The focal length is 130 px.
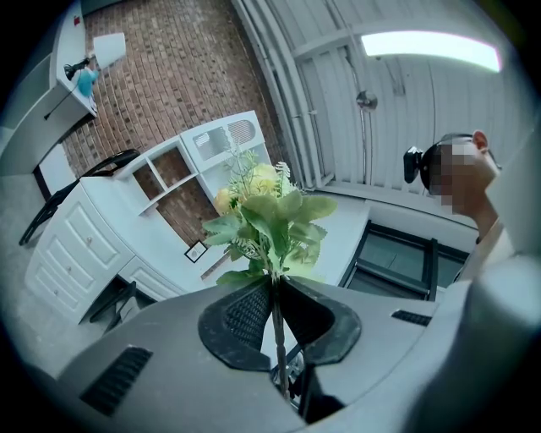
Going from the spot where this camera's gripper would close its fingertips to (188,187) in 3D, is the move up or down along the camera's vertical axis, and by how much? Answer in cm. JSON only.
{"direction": "up", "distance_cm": 29.5}

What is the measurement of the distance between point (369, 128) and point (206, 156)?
5.549ft

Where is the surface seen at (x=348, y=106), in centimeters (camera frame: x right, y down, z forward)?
(87.0, -125.1, 107.1)

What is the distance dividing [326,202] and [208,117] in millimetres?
1350

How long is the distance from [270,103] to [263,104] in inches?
4.62

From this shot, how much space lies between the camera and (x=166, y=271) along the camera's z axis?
87.9cm

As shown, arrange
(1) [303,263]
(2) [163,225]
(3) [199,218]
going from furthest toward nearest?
(3) [199,218], (2) [163,225], (1) [303,263]

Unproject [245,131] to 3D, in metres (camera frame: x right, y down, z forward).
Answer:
(-0.219, -0.672, 0.911)

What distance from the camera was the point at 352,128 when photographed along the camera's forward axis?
1.218 metres

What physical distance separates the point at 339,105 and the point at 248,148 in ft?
4.087

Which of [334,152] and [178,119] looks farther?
[334,152]

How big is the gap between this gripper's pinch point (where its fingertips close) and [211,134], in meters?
0.986

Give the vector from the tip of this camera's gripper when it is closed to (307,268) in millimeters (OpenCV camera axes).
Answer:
(23, -4, 0)

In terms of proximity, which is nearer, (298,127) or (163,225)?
(163,225)

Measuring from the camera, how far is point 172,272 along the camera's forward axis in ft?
3.020

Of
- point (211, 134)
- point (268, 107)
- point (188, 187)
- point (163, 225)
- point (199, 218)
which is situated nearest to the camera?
point (211, 134)

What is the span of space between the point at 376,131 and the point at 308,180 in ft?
3.477

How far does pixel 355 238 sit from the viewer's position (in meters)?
1.120

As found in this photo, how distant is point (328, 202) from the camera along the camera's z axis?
11.0 cm

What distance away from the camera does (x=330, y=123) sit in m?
1.360

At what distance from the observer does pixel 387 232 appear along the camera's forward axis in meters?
1.349

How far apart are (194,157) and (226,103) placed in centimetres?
76.7

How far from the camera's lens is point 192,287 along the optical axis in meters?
0.879

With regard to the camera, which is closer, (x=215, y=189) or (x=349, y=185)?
(x=215, y=189)

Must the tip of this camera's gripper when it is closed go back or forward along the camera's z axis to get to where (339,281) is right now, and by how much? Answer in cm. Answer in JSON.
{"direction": "forward", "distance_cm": 86.3}

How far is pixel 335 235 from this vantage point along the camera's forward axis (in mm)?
1242

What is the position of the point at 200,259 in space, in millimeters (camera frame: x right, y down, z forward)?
(-700, 432, 1111)
